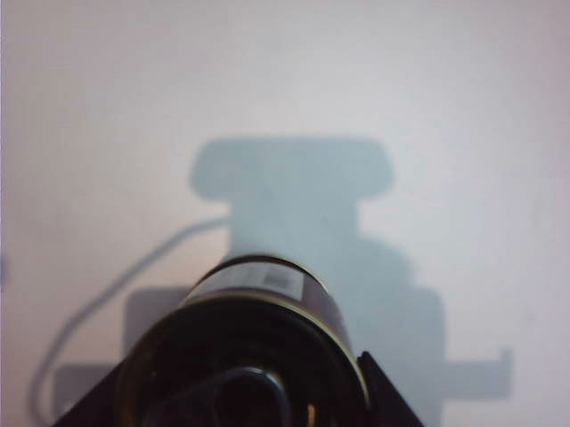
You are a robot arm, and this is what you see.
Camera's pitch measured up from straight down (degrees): 5°
